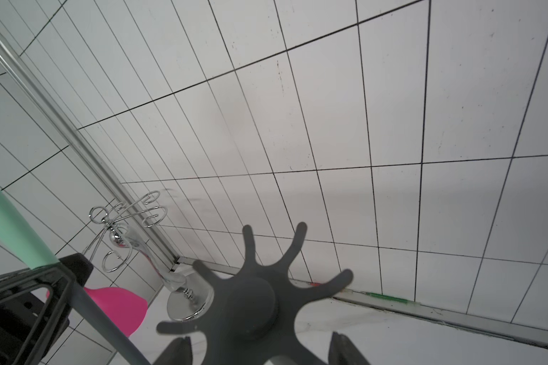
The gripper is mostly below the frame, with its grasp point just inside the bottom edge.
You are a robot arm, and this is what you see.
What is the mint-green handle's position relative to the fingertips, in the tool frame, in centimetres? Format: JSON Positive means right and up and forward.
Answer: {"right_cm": -16.0, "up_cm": 2.1, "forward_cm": 6.9}
